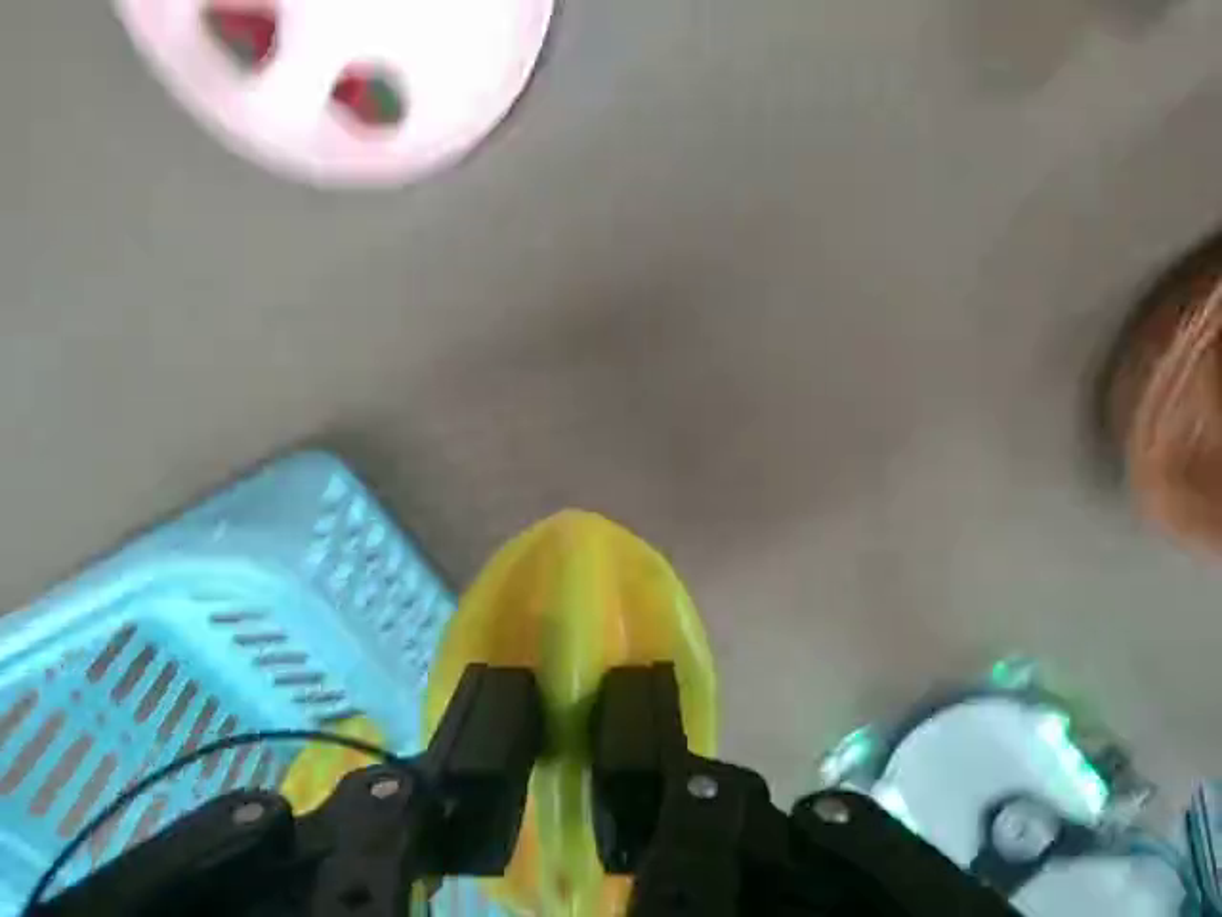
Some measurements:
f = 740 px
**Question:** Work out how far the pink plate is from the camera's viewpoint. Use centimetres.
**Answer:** 36.5 cm

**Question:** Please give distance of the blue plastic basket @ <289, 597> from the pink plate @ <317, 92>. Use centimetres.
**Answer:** 24.9 cm

